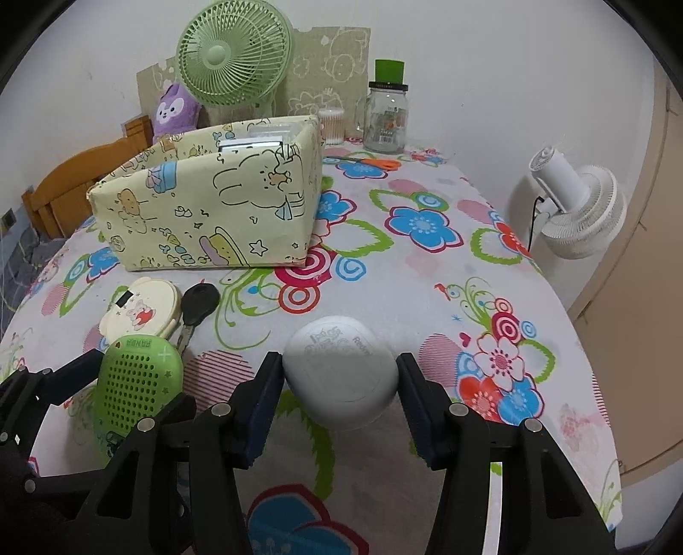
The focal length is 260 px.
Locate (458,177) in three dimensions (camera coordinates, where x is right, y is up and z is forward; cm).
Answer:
(19.7, 19.1, 37.4)

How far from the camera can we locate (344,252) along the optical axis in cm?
22.0

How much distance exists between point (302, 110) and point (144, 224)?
1.612 ft

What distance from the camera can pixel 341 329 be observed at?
11.6 cm

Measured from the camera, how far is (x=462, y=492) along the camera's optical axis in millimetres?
43

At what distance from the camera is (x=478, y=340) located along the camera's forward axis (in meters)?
0.16

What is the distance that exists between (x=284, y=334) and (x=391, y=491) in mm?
112

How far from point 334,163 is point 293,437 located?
38.4 centimetres

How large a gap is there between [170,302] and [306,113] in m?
0.53

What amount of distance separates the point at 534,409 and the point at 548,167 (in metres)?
0.55

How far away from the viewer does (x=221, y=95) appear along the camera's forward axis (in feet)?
1.00

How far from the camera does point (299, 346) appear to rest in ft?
0.36

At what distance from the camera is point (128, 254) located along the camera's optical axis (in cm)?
18.4

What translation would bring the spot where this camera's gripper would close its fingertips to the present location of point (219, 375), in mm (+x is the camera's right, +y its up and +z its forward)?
(-73, -13, 11)

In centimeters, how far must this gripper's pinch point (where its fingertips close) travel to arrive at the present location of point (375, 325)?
4.7

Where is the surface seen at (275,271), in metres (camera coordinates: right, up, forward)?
(-0.050, 0.017, 0.204)

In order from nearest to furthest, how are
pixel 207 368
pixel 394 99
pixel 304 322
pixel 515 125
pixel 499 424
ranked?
pixel 499 424 < pixel 207 368 < pixel 304 322 < pixel 394 99 < pixel 515 125

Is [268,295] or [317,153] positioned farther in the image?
[317,153]

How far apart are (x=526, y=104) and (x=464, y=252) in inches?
23.66

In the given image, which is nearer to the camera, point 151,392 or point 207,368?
point 151,392

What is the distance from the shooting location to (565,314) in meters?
0.17

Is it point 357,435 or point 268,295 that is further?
point 268,295

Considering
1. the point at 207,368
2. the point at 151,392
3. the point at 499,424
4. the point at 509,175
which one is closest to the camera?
the point at 499,424

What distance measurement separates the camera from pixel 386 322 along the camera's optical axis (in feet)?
0.56

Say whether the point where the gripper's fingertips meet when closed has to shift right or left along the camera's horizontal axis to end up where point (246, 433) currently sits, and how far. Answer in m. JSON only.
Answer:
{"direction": "left", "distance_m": 0.029}

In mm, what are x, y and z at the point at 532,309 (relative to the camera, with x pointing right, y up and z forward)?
(161, -14, 177)

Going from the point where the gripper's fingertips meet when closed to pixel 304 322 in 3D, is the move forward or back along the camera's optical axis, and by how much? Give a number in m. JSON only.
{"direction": "forward", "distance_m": 0.041}
